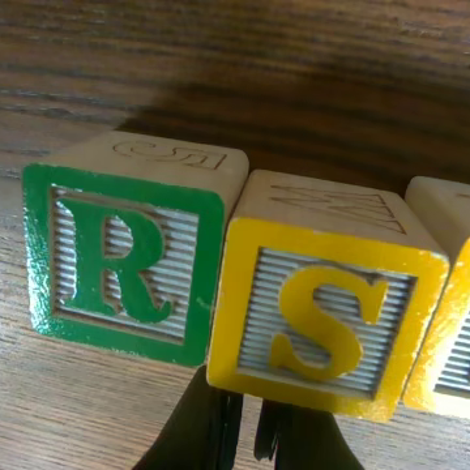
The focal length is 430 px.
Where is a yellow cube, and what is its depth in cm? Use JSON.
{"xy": [336, 268], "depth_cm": 5.9}
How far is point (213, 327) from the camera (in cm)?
6.5
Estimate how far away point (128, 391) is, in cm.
11.4
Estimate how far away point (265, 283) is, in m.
0.061
